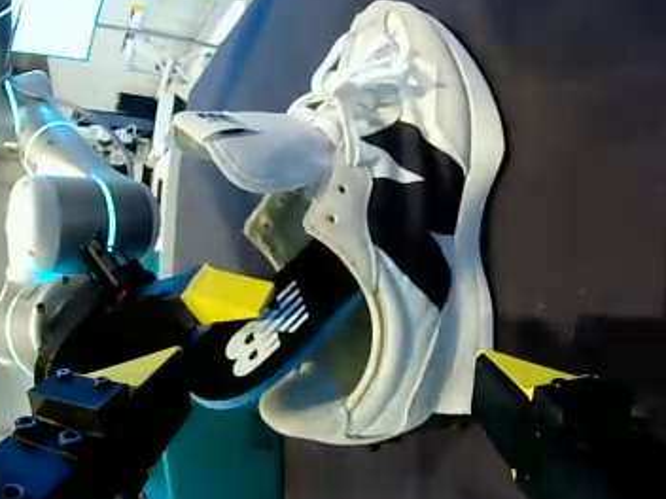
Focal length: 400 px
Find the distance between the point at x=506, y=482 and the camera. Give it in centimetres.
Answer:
19.6cm.
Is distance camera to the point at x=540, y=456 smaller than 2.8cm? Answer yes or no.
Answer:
No.
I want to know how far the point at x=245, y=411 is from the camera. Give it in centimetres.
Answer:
41.4cm.
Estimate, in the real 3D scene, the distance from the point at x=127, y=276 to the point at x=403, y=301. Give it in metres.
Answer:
0.157m.
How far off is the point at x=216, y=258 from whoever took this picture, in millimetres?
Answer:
662mm.
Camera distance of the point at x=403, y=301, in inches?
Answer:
7.3in.
